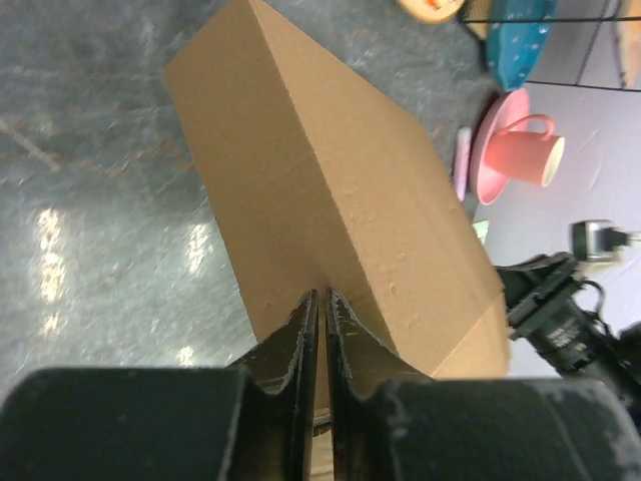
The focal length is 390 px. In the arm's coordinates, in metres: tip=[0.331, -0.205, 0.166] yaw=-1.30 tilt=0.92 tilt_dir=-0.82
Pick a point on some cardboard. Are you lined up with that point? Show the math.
Cardboard: at (331, 190)
Spot straight below the gripper: (321, 290)
Offset right in the image ≈ 0.014 m
Offset up in the image ≈ 0.035 m
Image right, in the arm's axes = (cos(yaw), sin(yaw)) = (cos(-1.30), sin(-1.30)) = (0.267, -0.964)
Image up, in the arm's axes = (-sin(yaw), cos(yaw)) = (0.964, 0.267)
Move = offset right × image right + offset up × image up = 0.014 × (0.267, -0.964) + 0.035 × (0.964, 0.267) = (0.037, -0.004) m
Target = tip + move = (0.331, -0.205) + (0.037, -0.004) = (0.368, -0.209) m
Length of the move = √(0.037² + (-0.004)²) = 0.037 m
Lined up (within 0.02 m)? 0.037 ≥ 0.02, so no
